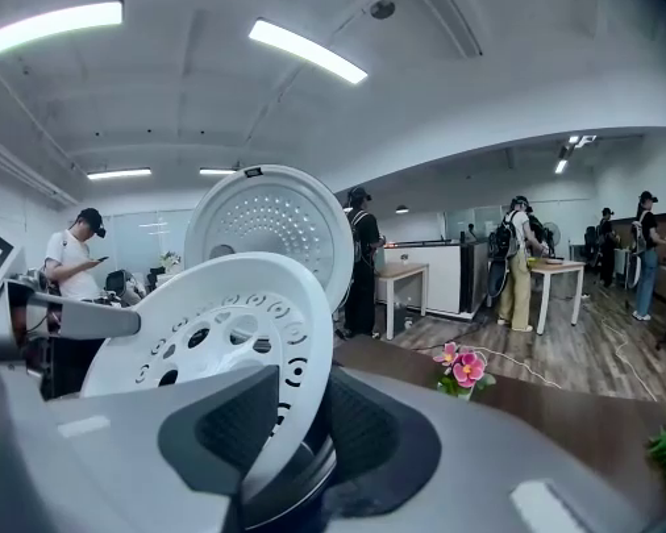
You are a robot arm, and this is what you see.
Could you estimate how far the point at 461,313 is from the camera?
about 2385 mm
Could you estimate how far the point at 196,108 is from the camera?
about 2367 mm
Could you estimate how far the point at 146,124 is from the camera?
about 2189 mm
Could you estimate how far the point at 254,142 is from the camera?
about 3818 mm
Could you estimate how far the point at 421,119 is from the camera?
about 2336 mm
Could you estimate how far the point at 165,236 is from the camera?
about 3887 mm
